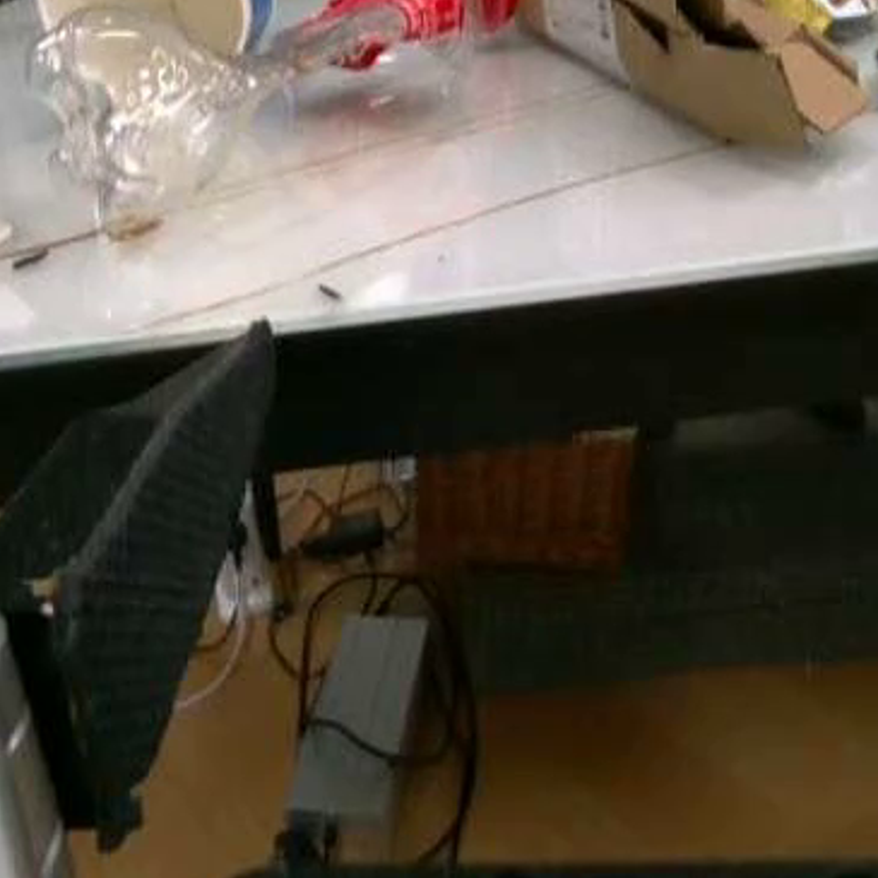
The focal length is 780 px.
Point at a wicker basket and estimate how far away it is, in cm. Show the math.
Position in the image: (537, 503)
Edges: (419, 500), (631, 500)
Apparent span = 631 - 419 = 212 px
True span: about 29.4 cm
Depth = focal length * true span / apparent span = 780 * 29.4 / 212 = 108.2 cm
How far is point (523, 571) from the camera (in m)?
1.120
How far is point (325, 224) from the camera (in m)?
0.262
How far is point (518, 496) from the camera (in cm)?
107.4
